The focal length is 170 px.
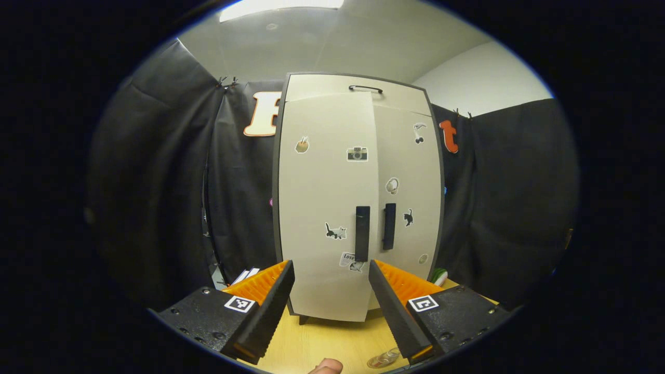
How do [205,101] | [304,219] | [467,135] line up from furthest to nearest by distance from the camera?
[467,135] > [205,101] > [304,219]

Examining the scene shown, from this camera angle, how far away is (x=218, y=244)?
25.71 inches

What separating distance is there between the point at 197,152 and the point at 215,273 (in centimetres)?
72.5

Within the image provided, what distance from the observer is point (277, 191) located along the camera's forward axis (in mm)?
404

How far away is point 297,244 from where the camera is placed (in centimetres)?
38.1

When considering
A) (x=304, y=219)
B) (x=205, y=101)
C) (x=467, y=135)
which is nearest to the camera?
(x=304, y=219)

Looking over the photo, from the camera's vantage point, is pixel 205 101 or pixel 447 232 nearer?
pixel 205 101

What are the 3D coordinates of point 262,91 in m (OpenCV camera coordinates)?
(-0.383, -0.613, 0.713)

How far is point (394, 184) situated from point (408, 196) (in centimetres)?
5.9

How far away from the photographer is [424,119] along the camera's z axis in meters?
0.43

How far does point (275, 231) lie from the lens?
40.1cm

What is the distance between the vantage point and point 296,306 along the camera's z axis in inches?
15.32

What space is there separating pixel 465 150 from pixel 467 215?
495mm

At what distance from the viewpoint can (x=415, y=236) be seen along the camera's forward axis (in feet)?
1.37

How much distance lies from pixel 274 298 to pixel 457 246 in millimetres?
1231

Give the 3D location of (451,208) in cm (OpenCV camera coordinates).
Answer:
(74.4, 13.2, 82.5)

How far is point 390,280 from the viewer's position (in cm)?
10.4

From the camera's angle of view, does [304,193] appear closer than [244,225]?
Yes

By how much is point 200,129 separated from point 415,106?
92.2 centimetres

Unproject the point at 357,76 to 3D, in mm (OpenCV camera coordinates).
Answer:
(90, -447, 447)

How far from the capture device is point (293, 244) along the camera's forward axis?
0.38m

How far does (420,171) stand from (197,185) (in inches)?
35.13

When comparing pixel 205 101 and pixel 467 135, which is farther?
pixel 467 135
